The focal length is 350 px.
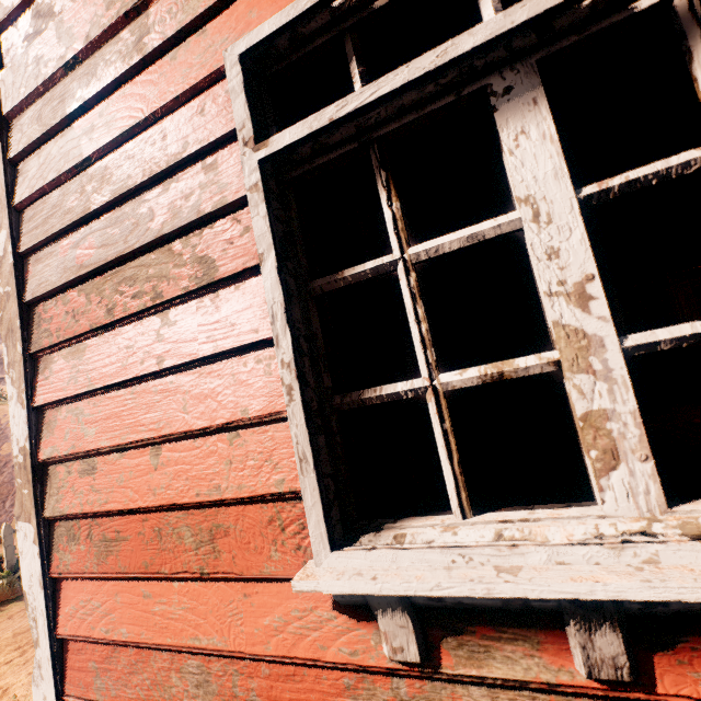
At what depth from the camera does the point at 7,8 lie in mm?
1557

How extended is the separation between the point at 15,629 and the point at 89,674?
478 centimetres

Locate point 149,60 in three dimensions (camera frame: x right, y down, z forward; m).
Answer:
(-0.70, -1.00, 1.21)

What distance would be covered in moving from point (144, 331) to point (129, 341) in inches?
2.9

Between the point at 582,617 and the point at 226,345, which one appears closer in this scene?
the point at 582,617

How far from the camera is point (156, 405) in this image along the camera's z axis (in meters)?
1.15

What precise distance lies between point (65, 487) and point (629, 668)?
1722mm

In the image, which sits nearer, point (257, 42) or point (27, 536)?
point (257, 42)

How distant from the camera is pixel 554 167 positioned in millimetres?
771

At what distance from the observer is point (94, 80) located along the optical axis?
4.31ft

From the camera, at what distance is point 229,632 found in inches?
39.8

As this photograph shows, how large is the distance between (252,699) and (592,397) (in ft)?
3.94

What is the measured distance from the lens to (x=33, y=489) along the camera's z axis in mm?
1350

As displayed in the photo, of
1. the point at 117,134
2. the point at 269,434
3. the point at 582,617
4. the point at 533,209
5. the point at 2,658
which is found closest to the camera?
the point at 582,617

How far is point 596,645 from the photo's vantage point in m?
0.66

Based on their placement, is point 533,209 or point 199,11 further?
point 199,11

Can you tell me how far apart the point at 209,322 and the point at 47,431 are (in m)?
0.90

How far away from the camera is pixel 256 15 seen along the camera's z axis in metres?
1.04

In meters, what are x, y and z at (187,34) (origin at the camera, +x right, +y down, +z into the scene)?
(-0.54, -1.04, 1.15)

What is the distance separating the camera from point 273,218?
0.98m

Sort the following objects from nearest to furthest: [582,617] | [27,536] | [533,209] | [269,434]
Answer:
[582,617] → [533,209] → [269,434] → [27,536]

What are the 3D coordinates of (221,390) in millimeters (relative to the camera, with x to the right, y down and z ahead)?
(-387, 120, 1053)

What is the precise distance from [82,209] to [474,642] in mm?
1813
